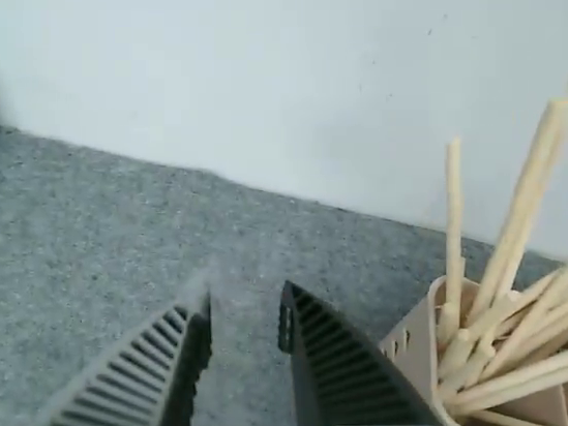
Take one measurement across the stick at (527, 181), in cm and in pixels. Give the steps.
Physical size ≈ 9.5 cm
Edge pixels: (479, 312), (557, 101)
Apparent size = √((557 - 479)² + (312 - 101)²) = 225 px
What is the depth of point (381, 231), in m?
0.442
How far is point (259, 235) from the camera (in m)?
0.420
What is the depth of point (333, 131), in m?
0.384
